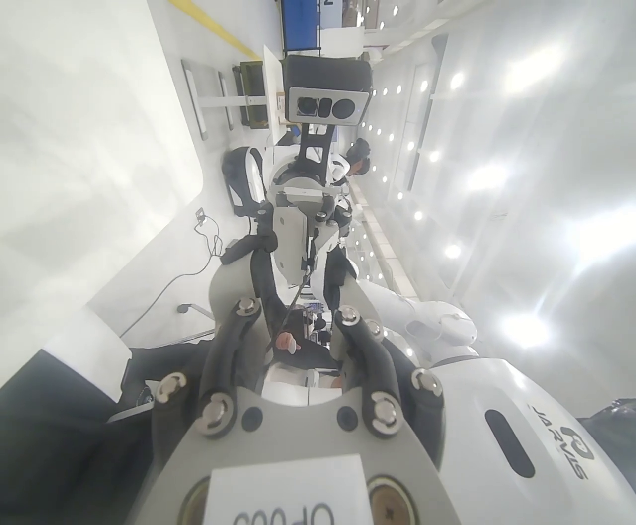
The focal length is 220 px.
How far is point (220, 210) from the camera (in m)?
2.105
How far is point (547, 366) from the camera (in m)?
3.154
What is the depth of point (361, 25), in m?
5.125
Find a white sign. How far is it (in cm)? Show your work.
Pixel: (325, 491)
Edge pixels: (209, 489), (366, 489)
Span in pixels = 366 - 209 = 157 px
Real span ≈ 3.3 cm
Distance from the camera = focal length * real span / span in pixels = 220 * 3.3 / 157 = 4.6 cm
